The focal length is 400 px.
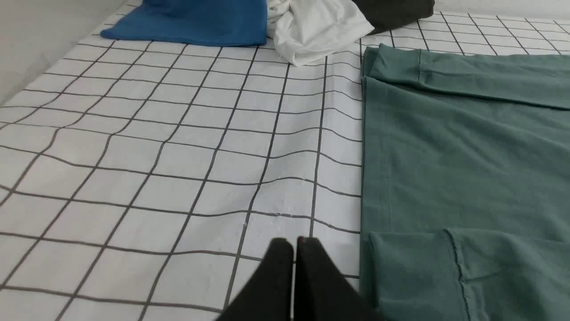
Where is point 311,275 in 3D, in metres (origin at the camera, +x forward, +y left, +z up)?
(0.091, -0.005, -0.025)

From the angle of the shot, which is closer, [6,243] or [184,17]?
[6,243]

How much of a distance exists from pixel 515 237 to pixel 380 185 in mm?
102

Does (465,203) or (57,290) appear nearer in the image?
(57,290)

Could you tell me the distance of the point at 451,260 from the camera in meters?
0.269

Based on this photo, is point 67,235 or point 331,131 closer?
point 67,235

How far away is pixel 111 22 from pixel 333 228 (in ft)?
1.591

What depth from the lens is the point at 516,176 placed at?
13.87 inches

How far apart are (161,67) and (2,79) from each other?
16.2 cm

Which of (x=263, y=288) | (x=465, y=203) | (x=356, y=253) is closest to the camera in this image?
(x=263, y=288)

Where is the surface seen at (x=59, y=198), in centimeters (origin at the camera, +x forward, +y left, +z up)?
(30.1, 17.0, -2.5)

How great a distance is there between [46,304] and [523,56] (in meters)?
0.615

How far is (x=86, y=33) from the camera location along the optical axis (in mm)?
567

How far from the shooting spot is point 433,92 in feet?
1.524

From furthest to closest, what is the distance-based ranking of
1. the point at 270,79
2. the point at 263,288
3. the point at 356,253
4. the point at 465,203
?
1. the point at 270,79
2. the point at 465,203
3. the point at 356,253
4. the point at 263,288

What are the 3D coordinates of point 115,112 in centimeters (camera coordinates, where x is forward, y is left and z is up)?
(40.0, 17.1, 5.2)

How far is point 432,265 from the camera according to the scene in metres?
0.264

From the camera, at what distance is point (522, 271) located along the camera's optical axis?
263 millimetres

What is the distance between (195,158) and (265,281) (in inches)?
10.76

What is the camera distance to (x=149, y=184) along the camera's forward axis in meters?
0.320

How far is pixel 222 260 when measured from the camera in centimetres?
26.2

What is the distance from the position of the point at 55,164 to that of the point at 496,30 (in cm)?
65.5

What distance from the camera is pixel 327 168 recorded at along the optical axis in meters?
0.341
